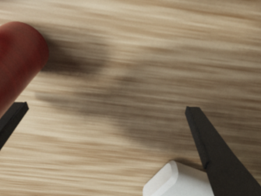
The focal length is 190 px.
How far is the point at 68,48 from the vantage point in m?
0.09

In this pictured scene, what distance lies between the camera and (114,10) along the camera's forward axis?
0.08 meters

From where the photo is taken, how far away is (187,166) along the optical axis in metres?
0.13

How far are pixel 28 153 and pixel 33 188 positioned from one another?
4.3cm

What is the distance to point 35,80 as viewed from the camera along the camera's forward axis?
9.6 cm

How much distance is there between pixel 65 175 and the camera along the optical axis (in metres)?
0.14

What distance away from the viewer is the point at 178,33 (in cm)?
8.5

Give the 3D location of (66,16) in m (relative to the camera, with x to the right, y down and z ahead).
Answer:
(-0.027, -0.034, 0.080)

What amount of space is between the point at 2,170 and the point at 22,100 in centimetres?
7.2

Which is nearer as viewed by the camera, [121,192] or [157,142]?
[157,142]

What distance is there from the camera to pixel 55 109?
0.351 feet

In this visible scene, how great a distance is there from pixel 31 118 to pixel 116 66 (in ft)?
0.20

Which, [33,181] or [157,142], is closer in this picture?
[157,142]

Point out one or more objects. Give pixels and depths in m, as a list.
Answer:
- plug (178, 188): 0.123 m
- cylinder (4, 70): 0.057 m

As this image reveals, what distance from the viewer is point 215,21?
0.269 ft

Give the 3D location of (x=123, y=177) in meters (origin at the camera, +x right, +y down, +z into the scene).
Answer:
(-0.005, 0.059, 0.144)

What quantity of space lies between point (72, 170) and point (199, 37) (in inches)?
4.72

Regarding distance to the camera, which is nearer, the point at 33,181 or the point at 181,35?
the point at 181,35
